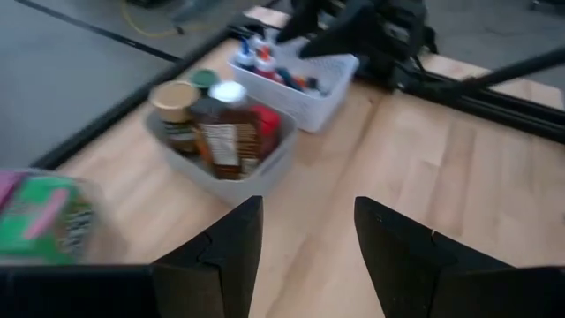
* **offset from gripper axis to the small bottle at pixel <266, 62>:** Left by 0.042 meters, up by 0.049 meters
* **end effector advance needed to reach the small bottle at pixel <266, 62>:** 0.394 meters
